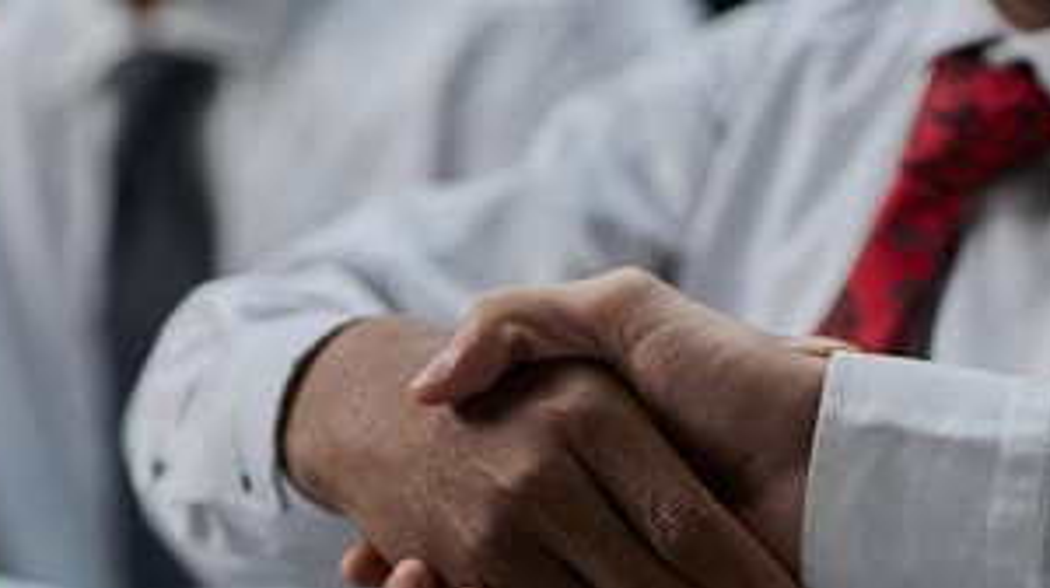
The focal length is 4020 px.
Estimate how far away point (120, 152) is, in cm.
232.4
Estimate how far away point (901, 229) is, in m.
1.595
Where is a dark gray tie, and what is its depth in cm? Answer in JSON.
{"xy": [152, 260], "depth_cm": 229.1}
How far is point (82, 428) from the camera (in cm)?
238.1
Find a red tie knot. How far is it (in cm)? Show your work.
Location: (981, 124)
Opposite edges: (904, 166), (1044, 89)
Size in pixels = sqrt((1044 - 904)^2 + (166 - 89)^2) = 160 px
True size ≈ 6.3 cm
Distance from the camera = focal length * true size / size in pixels = 4020 * 6.3 / 160 = 158.3 cm
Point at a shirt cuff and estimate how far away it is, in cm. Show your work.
Location: (232, 446)
Opposite edges: (222, 302), (225, 579)
Size in pixels = sqrt((225 - 222)^2 + (579 - 302)^2) = 277 px
True size ≈ 11.2 cm
Distance from the camera = focal length * true size / size in pixels = 4020 * 11.2 / 277 = 162.5 cm
